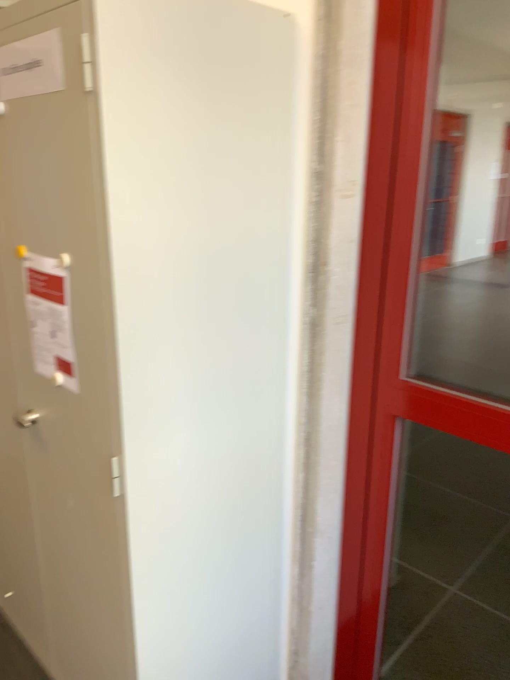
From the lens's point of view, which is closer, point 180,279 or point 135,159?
point 135,159

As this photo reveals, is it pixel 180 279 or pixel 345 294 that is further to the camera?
pixel 345 294

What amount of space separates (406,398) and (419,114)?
2.11ft

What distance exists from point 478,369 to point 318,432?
3487 millimetres

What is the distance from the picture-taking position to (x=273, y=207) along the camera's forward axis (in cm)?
133

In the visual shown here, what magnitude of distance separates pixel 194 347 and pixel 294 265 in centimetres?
33

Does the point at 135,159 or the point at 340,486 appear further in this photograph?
the point at 340,486

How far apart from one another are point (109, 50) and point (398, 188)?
66cm

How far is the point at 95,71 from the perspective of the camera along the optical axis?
0.98 m

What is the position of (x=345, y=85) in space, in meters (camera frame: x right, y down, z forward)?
(0.21, -0.56, 1.27)

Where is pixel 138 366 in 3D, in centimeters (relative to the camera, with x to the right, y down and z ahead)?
(-24, 7, 115)

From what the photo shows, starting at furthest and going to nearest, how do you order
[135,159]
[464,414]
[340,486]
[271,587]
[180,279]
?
1. [271,587]
2. [340,486]
3. [464,414]
4. [180,279]
5. [135,159]

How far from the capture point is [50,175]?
1159 millimetres

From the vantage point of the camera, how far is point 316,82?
1.27 meters

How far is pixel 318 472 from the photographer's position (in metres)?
1.52

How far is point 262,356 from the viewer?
4.68 feet

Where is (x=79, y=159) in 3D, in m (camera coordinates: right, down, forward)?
(-0.32, -0.32, 1.03)

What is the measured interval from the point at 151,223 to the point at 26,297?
40 cm

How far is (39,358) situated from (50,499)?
17.1 inches

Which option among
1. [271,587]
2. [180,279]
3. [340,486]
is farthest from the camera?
[271,587]

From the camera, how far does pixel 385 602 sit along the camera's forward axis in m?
2.14

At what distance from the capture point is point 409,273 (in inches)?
51.1

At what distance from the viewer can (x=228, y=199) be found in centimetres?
121
